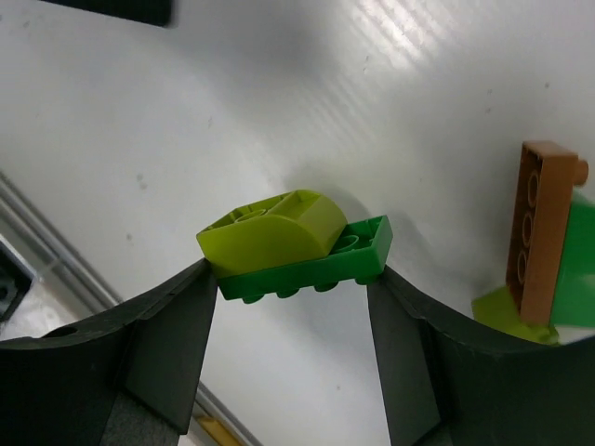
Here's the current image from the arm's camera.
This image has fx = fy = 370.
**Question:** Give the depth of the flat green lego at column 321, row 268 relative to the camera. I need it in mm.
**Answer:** 122 mm

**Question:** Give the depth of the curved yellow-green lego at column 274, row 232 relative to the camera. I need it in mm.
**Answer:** 122 mm

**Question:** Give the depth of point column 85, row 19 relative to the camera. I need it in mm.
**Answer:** 184 mm

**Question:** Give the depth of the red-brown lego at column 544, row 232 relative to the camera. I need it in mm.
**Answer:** 123 mm

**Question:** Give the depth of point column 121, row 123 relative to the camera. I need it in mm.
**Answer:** 199 mm

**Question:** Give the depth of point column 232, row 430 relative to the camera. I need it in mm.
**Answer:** 262 mm

